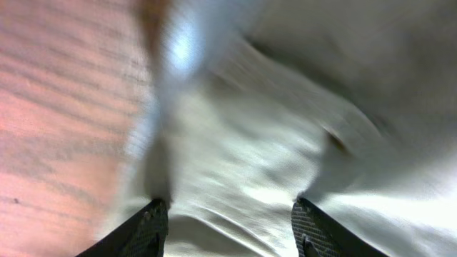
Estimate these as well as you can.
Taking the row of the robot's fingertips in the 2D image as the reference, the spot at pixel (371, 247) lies below it.
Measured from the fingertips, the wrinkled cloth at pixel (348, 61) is 7.0 centimeters away.
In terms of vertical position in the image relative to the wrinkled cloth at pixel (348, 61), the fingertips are further down.
